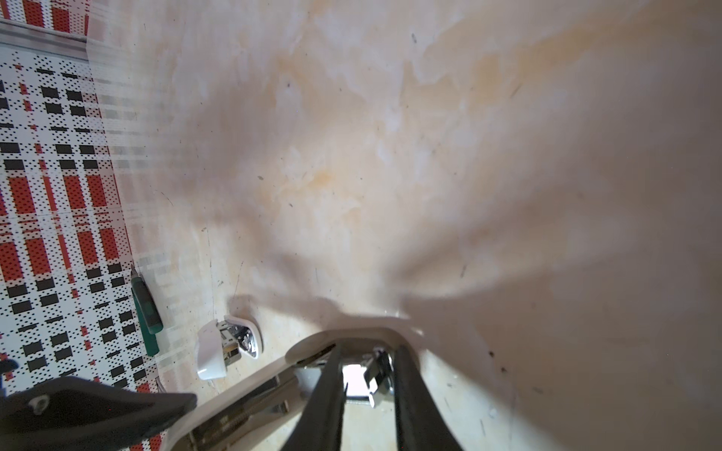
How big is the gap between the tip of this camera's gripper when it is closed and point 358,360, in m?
0.011

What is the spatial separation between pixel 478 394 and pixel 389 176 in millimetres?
81

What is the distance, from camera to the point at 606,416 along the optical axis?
0.220 feet

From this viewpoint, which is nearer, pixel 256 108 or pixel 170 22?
pixel 256 108

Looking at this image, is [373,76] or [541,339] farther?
[373,76]

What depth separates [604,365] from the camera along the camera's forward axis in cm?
6.6

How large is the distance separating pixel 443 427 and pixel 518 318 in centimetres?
3.8

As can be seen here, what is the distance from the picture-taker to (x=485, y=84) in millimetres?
72

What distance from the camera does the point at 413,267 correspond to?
98 mm

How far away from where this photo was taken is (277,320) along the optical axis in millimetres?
176

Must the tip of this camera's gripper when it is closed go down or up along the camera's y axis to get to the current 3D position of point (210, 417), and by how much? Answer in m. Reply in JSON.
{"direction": "down", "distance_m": 0.029}

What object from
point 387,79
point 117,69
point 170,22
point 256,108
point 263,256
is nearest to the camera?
point 387,79

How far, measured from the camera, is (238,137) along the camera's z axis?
0.553 ft

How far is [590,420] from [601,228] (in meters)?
0.051

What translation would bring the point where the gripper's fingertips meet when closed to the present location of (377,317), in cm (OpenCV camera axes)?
(0.6, -0.9, 2.0)

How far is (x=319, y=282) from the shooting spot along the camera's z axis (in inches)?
5.36

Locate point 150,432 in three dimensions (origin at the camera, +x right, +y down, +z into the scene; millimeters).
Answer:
(-87, 80, 101)

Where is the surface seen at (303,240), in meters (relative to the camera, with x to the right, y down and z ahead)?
(-0.034, 0.010, 0.139)

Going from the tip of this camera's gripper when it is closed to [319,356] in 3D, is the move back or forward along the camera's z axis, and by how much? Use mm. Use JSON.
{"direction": "forward", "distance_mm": 25}

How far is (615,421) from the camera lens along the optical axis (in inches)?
2.61

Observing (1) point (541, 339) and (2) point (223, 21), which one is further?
(2) point (223, 21)

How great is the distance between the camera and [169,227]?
328 mm

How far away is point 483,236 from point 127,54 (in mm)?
478

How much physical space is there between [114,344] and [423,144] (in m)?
0.865

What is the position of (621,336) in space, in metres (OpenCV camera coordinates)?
(0.063, 0.027, 0.063)

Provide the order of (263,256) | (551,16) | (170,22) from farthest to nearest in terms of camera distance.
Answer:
(170,22), (263,256), (551,16)

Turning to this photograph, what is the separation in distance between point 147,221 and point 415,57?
1.646ft
